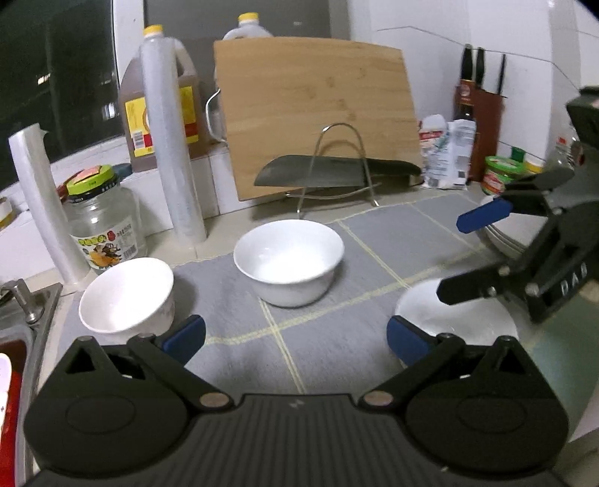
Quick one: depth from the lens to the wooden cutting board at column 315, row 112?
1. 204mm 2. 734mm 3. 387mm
3. 387mm
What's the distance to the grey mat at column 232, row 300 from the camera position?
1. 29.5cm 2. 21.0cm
1. 29.5cm
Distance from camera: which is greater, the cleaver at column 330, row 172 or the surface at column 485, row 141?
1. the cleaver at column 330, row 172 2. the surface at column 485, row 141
2. the surface at column 485, row 141
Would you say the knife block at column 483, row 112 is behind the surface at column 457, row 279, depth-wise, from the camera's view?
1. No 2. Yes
2. Yes
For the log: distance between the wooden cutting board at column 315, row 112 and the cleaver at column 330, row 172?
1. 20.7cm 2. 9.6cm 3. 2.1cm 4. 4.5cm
2. 9.6cm
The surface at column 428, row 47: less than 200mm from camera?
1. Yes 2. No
2. No
